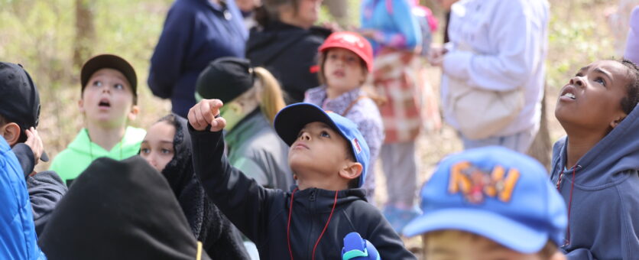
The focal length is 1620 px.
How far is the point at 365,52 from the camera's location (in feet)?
34.8

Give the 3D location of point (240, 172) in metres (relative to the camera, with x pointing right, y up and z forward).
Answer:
(-0.33, -0.17, 6.67)

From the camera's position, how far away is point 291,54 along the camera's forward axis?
39.5 ft

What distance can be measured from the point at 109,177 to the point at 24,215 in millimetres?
1361

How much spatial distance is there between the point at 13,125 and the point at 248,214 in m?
1.46

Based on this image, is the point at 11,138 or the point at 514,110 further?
the point at 514,110

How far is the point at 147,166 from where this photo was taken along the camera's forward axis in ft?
15.2

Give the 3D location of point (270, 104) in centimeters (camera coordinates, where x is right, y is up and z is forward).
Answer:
(-30, 16, 994)

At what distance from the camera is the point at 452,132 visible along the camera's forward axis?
19.2 metres

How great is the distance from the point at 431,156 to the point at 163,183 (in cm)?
1327

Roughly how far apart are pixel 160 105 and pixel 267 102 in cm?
1202

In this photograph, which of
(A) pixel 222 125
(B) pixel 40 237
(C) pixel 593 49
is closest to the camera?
(B) pixel 40 237

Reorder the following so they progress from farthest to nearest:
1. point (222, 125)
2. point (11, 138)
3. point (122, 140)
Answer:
point (122, 140)
point (11, 138)
point (222, 125)

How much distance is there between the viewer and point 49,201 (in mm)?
7199

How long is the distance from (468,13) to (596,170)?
4.47 meters

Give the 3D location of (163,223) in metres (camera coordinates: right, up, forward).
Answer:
(-0.43, -0.26, 4.43)

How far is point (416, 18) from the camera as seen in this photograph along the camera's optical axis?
1448cm

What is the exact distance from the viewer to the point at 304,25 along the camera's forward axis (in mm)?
12437

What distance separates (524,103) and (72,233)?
6.95 m

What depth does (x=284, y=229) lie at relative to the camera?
6641 mm

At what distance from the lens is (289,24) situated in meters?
12.3

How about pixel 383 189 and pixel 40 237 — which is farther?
pixel 383 189

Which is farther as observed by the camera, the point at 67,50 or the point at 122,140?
the point at 67,50
